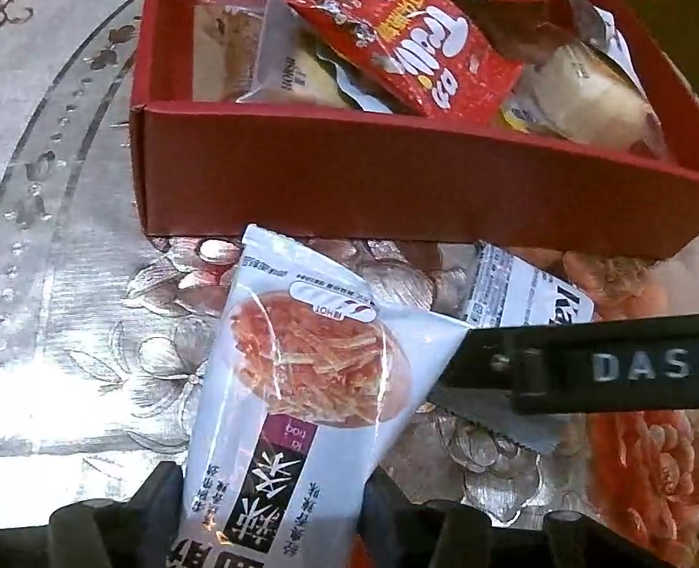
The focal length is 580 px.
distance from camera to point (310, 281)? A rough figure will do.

Roughly 15 centimeters.

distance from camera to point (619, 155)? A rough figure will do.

Roughly 22 centimeters.

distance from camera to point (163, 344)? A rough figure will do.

Roughly 20 centimeters.

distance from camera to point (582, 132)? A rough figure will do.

Roughly 26 centimeters.

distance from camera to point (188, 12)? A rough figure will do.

Roughly 28 centimeters.

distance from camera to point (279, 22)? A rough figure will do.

Roughly 24 centimeters.

